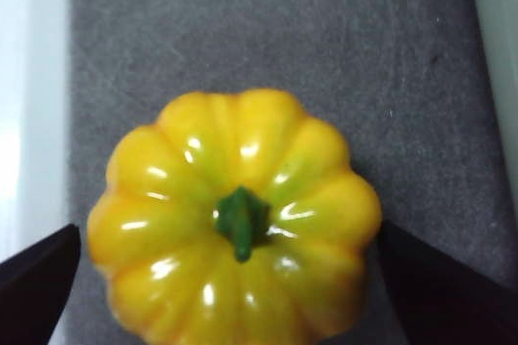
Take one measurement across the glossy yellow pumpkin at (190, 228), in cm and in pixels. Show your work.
True span ≈ 7.4 cm
Edges: (87, 228), (378, 228)
Span in the image = 378 - 87 = 291 px
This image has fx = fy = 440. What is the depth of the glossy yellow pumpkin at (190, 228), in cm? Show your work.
Depth = focal length · true span / span in the image = 440 · 7.4 / 291 = 11.2 cm
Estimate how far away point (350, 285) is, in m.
0.106
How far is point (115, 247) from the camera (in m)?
0.105
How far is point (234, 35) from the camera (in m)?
0.175
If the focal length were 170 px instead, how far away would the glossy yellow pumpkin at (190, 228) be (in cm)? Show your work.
Depth = focal length · true span / span in the image = 170 · 7.4 / 291 = 4.3 cm
